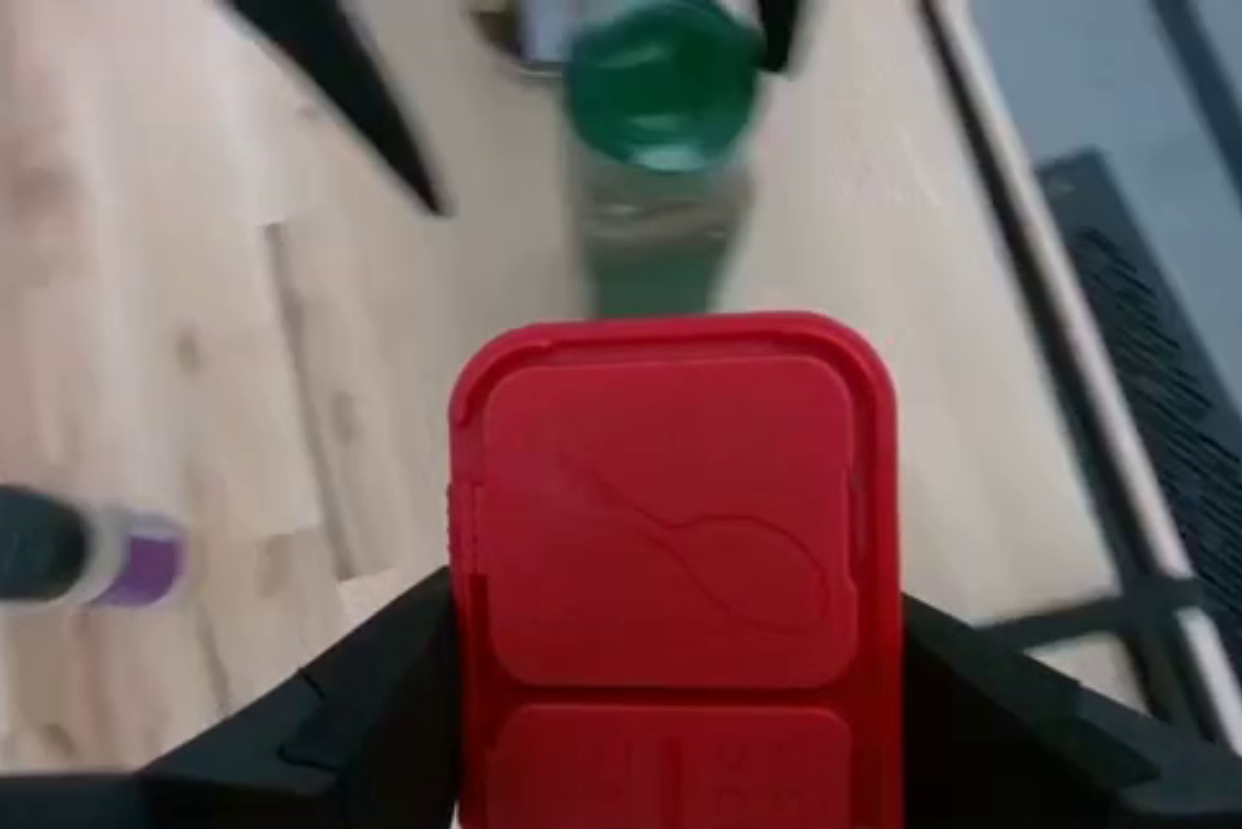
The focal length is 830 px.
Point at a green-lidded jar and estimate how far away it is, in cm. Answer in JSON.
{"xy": [665, 52], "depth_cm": 17.6}
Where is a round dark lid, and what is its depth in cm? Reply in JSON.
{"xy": [21, 542], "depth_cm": 30.6}
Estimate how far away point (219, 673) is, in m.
0.406
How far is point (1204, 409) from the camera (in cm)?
69.4
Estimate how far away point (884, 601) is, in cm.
8.4
